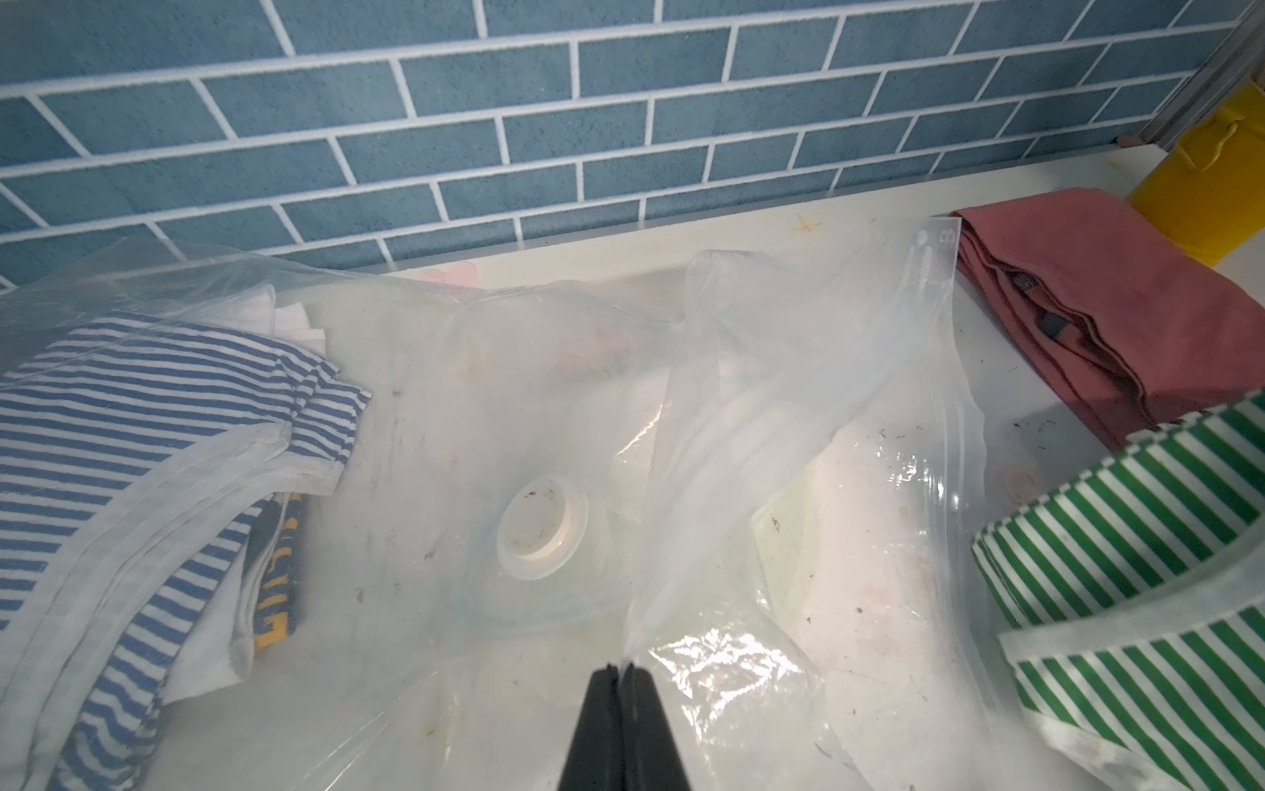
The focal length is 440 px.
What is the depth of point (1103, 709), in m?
0.188
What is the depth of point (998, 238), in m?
0.364
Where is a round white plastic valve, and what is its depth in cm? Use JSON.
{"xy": [542, 525], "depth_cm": 27.2}
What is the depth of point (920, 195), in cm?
44.5
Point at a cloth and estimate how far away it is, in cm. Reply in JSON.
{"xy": [1135, 331], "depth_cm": 32.0}
